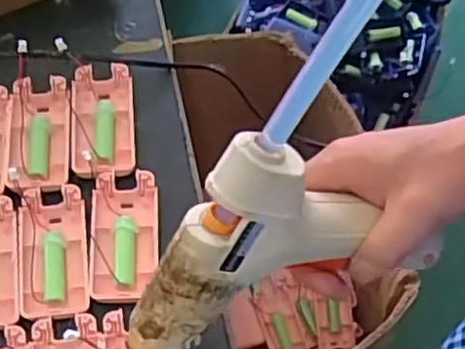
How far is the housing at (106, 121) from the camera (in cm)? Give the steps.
Edge pixels: (89, 65), (90, 178)
Physical size ≈ 8.1 cm
Size in pixels = √((90 - 89)² + (178 - 65)²) = 113 px
Focal length ≈ 660 px
Depth = focal length × physical size / size in pixels = 660 × 8.1 / 113 = 47.3 cm
